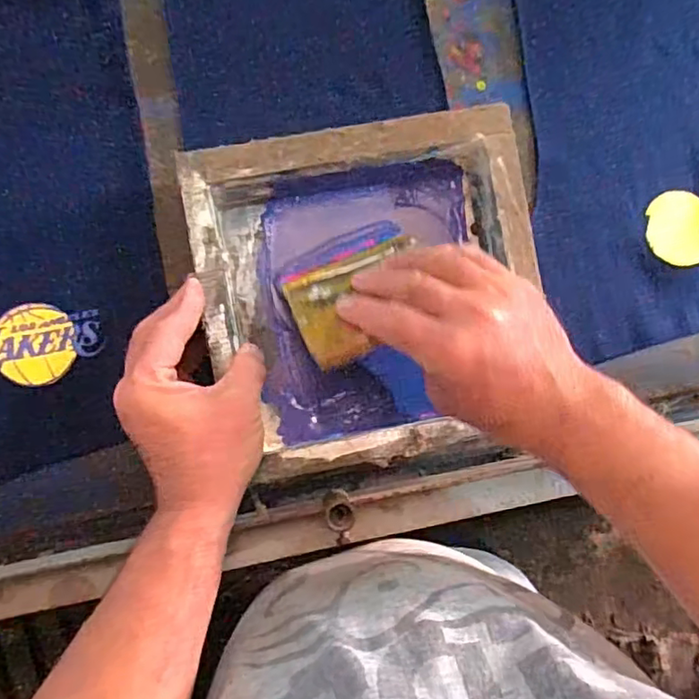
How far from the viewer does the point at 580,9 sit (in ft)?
1.674

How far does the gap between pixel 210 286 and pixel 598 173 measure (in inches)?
12.66

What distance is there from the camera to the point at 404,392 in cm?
45.9

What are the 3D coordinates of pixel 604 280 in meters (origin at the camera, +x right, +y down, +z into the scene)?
(0.206, -0.053, 0.488)

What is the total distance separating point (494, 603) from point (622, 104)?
40.5 centimetres

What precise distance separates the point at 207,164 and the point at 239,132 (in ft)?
0.228

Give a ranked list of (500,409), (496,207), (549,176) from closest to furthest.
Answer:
(500,409) → (496,207) → (549,176)

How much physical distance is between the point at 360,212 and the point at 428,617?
0.299 m

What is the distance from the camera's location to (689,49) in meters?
0.510

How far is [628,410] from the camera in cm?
34.8

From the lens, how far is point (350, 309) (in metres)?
0.385

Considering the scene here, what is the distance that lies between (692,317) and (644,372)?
0.059 m

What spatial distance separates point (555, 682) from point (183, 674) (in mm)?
215

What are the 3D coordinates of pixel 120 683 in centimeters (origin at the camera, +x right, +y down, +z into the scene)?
(-13.1, 19.1, 32.4)

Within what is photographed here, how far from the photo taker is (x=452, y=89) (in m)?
0.491

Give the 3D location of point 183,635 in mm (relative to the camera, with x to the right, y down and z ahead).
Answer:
(-101, 174, 346)

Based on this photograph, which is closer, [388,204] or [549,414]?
[549,414]

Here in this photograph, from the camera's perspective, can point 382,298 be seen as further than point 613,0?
No

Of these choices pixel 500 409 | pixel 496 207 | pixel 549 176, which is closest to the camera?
pixel 500 409

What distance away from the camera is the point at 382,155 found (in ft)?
1.434

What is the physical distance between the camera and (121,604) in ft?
1.124

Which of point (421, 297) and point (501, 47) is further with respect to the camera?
point (501, 47)

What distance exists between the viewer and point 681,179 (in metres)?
0.500
